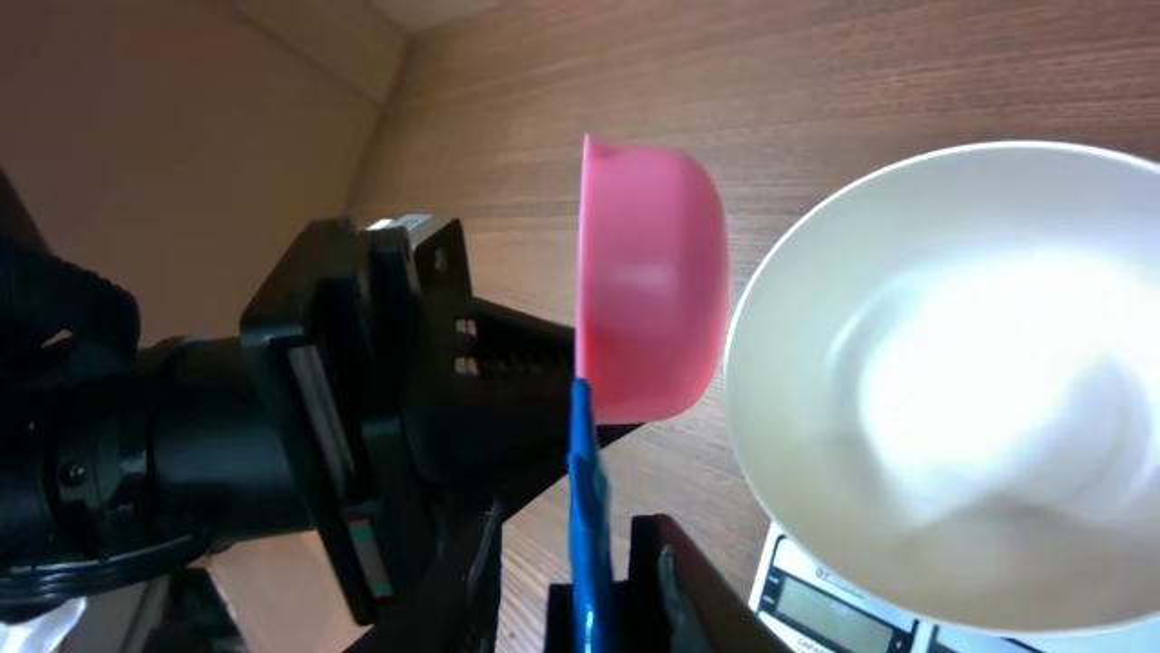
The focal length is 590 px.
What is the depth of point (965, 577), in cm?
21.0
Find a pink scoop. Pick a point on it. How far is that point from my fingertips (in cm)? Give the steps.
Where the fingertips would meet: at (572, 541), depth ≈ 9.5 cm
Pink scoop: at (655, 245), depth ≈ 11.9 cm
Ahead = object depth - fingertip depth = 11.9 - 9.5 = 2.4 cm
Right of the fingertips ≈ 1.7 cm
Down from the fingertips ≈ -5.1 cm
Distance = sqrt(ahead^2 + right^2 + down^2) = sqrt(2.4^2 + 1.7^2 + (-5.1)^2) = 5.9 cm
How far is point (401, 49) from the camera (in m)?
0.815
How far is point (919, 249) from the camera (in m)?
0.255
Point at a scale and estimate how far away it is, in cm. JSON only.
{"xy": [820, 614], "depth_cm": 27.9}
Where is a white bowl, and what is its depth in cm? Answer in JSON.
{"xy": [945, 352], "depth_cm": 26.0}
